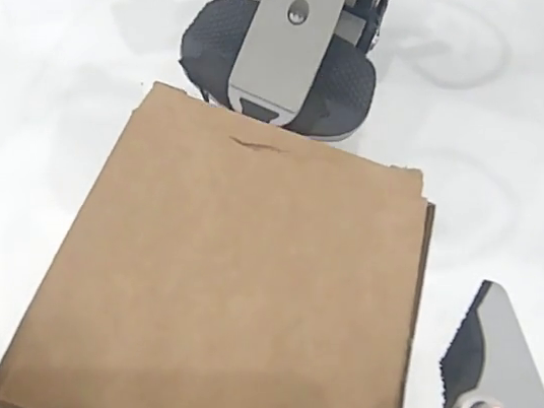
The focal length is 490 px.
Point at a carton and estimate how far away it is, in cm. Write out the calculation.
Location: (227, 309)
Edges: (61, 245), (408, 362)
Apparent size = sqrt((408 - 61)^2 + (362 - 245)^2) = 366 px
True size ≈ 8.2 cm
Distance from the camera = focal length * true size / apparent size = 490 * 8.2 / 366 = 11.0 cm
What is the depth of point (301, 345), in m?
0.104
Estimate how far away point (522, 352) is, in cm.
9.7
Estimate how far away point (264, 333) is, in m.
0.105
